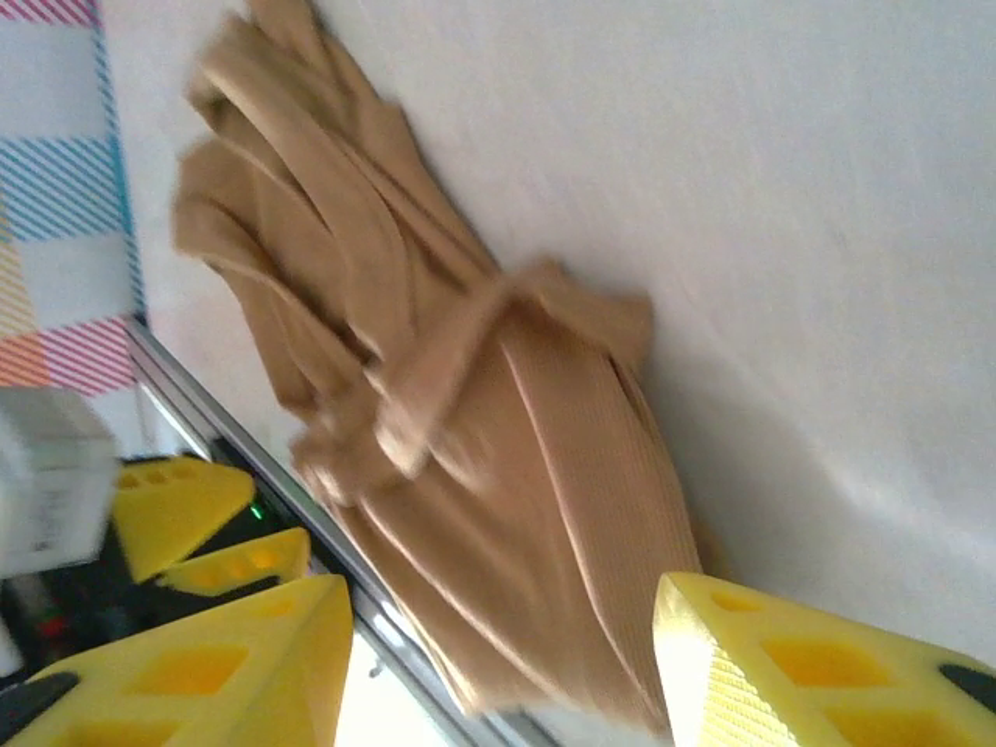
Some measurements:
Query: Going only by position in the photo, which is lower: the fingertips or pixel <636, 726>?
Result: pixel <636, 726>
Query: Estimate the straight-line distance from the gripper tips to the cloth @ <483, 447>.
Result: 125 mm
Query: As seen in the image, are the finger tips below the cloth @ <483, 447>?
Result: yes
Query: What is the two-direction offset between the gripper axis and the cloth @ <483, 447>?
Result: left: 5 mm, then down: 47 mm
